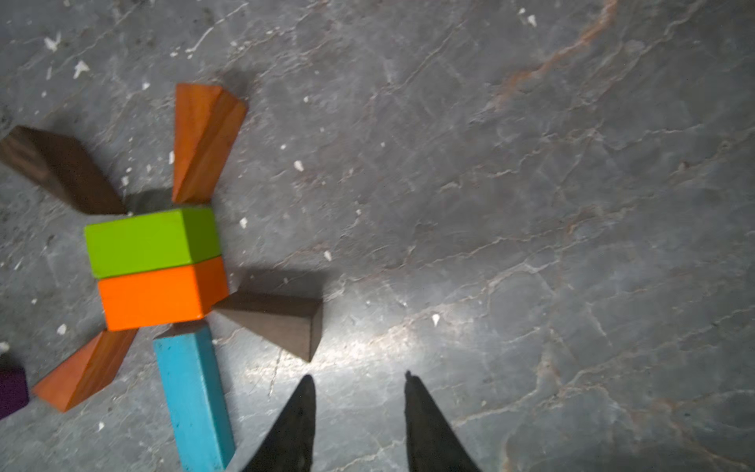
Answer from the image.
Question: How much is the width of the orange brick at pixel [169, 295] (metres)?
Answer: Probably around 0.029 m.

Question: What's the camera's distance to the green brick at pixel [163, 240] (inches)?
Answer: It's about 5.8 in away.

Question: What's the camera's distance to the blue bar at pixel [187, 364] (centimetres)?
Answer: 16.9 cm, roughly.

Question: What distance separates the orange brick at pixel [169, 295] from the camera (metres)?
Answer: Around 0.150 m.

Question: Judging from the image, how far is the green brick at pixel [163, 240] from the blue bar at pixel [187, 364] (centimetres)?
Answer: Straight line: 7.8 cm.

